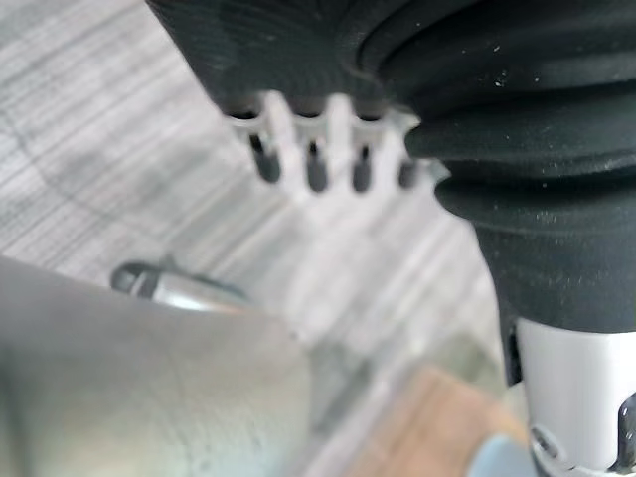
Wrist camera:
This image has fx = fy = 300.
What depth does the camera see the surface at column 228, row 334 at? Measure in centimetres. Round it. Around 13 cm
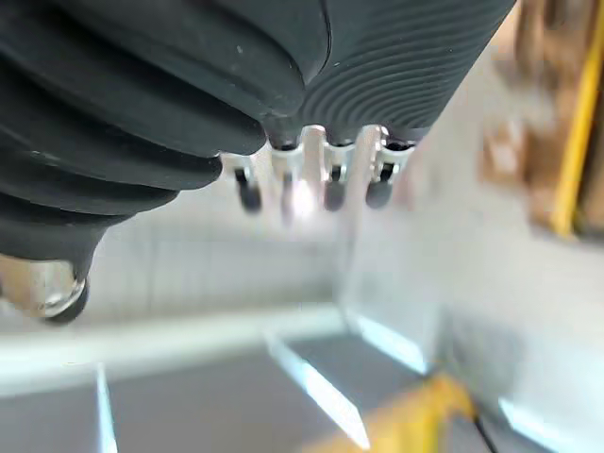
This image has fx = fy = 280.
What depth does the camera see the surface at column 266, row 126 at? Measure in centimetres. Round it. Around 10 cm
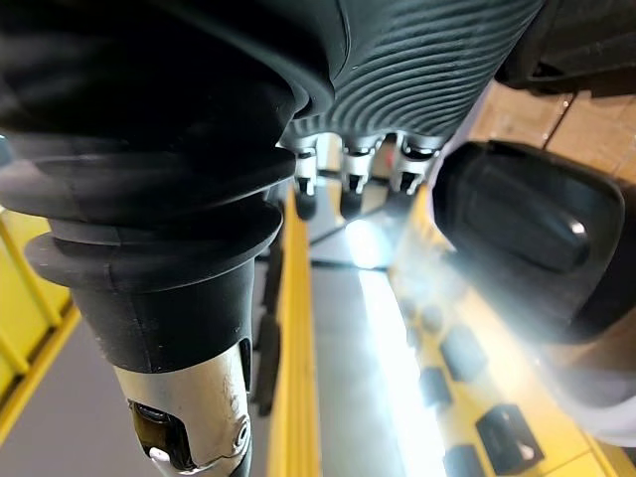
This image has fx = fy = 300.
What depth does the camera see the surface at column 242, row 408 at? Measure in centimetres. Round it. Around 9 cm
